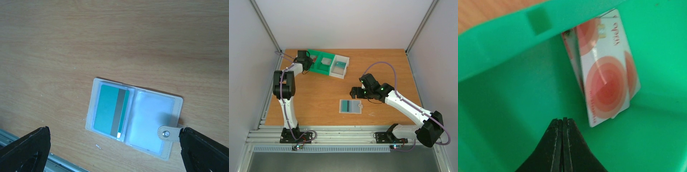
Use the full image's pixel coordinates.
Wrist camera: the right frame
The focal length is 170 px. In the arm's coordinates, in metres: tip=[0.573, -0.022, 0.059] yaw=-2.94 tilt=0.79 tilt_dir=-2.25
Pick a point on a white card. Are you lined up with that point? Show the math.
White card: at (606, 77)
Where the gripper would land, going straight down: (529, 112)
Error right in the picture: about 0.057 m
Error up in the picture: about 0.026 m
Picture right, in the arm's axes = (cos(yaw), sin(yaw)) = (cos(-2.94), sin(-2.94)) = (-0.980, -0.200)
Picture up, in the arm's axes = (-sin(yaw), cos(yaw)) = (0.200, -0.980)
Move = error right * picture right + error up * picture up = 0.057 * (-0.980, -0.200) + 0.026 * (0.200, -0.980) = (-0.051, -0.037) m
Target = tip + move = (0.573, -0.022) + (-0.051, -0.037) = (0.522, -0.059) m
Distance to move = sqrt((-0.051)^2 + (-0.037)^2) = 0.063 m
Lined up (within 0.02 m)? 0.063 >= 0.02, so no
